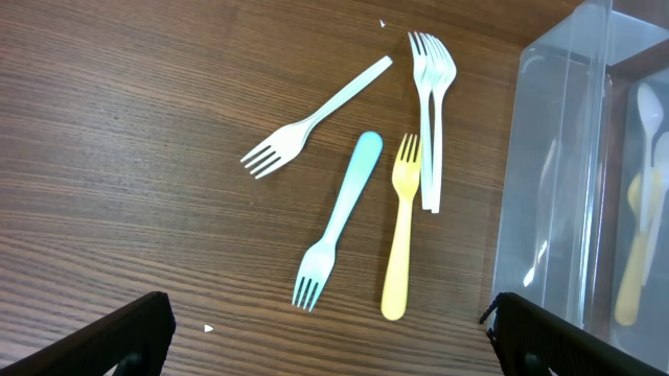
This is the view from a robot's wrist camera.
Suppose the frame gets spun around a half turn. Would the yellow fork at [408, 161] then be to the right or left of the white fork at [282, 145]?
left
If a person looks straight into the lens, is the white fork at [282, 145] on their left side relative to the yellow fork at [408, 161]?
no
